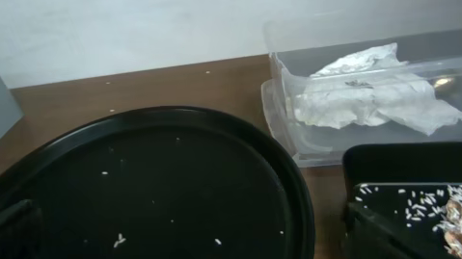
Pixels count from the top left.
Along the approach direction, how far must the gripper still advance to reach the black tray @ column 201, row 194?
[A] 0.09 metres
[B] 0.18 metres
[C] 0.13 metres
B
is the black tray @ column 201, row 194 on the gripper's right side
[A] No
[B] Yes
B
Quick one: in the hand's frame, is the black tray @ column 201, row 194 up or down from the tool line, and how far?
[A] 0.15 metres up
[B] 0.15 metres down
B
